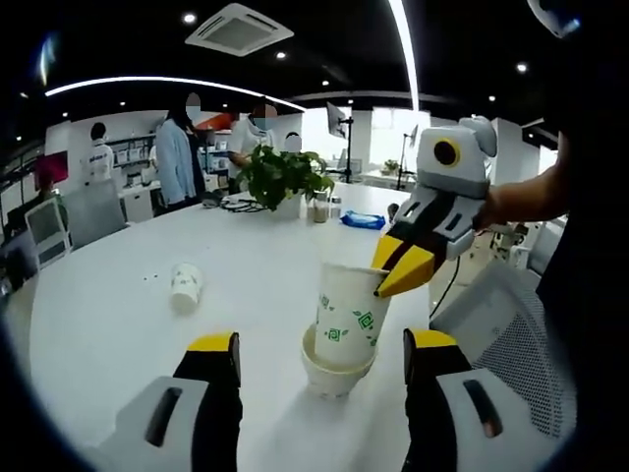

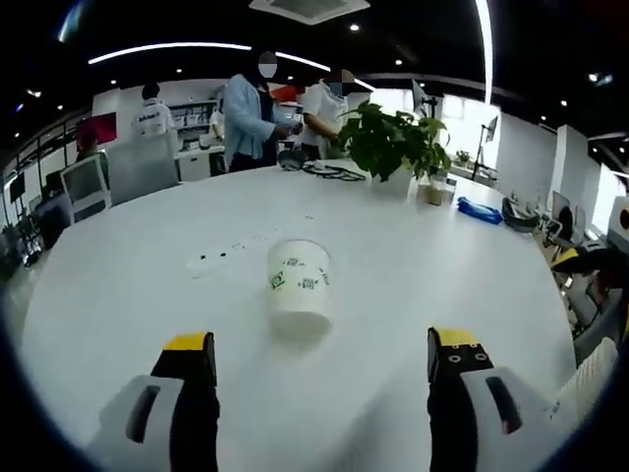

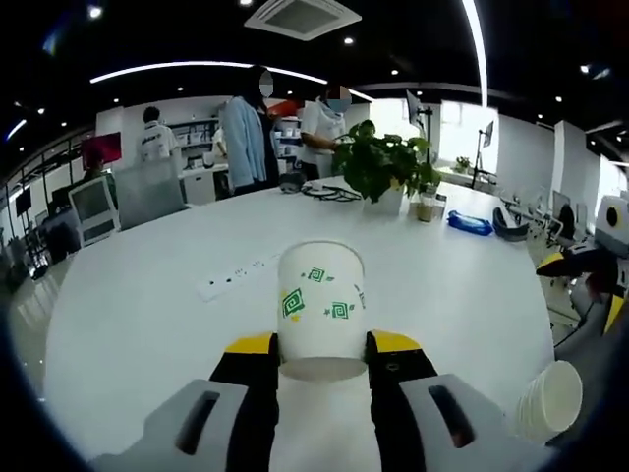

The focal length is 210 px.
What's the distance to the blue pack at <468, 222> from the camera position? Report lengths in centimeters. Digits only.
58.0
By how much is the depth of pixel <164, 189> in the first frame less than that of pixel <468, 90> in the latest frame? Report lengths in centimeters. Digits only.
177.3
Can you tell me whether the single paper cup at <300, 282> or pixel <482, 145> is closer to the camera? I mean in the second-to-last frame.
single paper cup at <300, 282>
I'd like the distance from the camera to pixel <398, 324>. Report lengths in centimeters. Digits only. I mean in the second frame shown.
20.0
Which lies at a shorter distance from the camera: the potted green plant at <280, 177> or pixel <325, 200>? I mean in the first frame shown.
potted green plant at <280, 177>
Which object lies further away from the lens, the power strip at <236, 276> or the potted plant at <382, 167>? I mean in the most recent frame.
potted plant
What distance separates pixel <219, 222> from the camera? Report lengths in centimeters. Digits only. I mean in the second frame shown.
39.4
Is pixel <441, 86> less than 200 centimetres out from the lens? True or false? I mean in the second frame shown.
false
